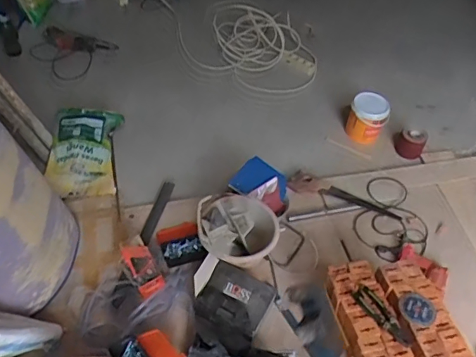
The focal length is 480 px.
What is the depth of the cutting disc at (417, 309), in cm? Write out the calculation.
Endpoints: (399, 299), (435, 319)
Real span ≈ 11.2 cm
Span in the image = √((435 - 399)² + (319 - 299)²) = 41 px
Depth = focal length × real span / span in the image = 480 × 11.2 / 41 = 131.1 cm
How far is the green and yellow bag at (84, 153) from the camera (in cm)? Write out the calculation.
Endpoints: (84, 108), (84, 196)
Real span ≈ 34.5 cm
Span in the image = 196 - 108 = 88 px
Depth = focal length × real span / span in the image = 480 × 34.5 / 88 = 188.2 cm
